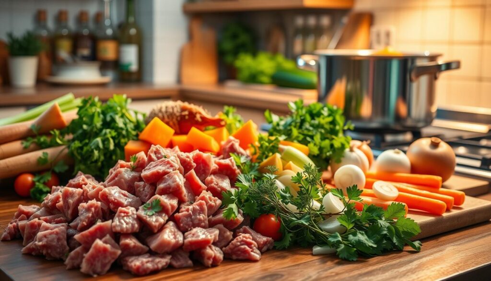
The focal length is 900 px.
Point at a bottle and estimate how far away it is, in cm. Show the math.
Location: (46, 45)
Edges: (41, 9), (45, 78)
Span in the image = sqrt((45 - 41)^2 + (78 - 9)^2) = 69 px
True span: about 20.2 cm
Distance from the camera = focal length * true span / span in the image = 900 * 20.2 / 69 = 263.5 cm
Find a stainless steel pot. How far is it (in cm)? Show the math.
Location: (379, 86)
Edges: (298, 66), (434, 95)
Span in the image = sqrt((434 - 298)^2 + (95 - 66)^2) = 139 px
True span: about 24.8 cm
Distance from the camera = focal length * true span / span in the image = 900 * 24.8 / 139 = 160.6 cm
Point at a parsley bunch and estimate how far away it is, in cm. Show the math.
Location: (307, 218)
Edges: (223, 193), (419, 241)
Span in the image = sqrt((419 - 223)^2 + (241 - 193)^2) = 202 px
True span: about 25.9 cm
Distance from the camera = focal length * true span / span in the image = 900 * 25.9 / 202 = 115.4 cm
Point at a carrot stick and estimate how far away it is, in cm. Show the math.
Location: (416, 192)
Edges: (367, 180), (453, 200)
Span in the image = sqrt((453 - 367)^2 + (200 - 180)^2) = 88 px
True span: about 12.4 cm
Distance from the camera = focal length * true span / span in the image = 900 * 12.4 / 88 = 126.8 cm
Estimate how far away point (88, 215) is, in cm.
111.1
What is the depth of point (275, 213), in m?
1.161
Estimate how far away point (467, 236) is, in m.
1.212
